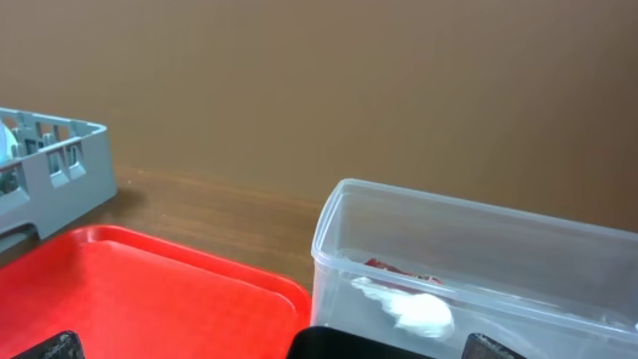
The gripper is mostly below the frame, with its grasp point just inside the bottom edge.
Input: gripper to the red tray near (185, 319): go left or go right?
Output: For the red tray near (185, 319), it's left.
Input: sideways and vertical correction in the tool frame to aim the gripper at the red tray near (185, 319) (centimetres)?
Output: The gripper should go 8.2 centimetres left and 17.4 centimetres down.
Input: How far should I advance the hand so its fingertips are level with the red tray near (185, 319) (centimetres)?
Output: The red tray near (185, 319) is 21.6 centimetres ahead.
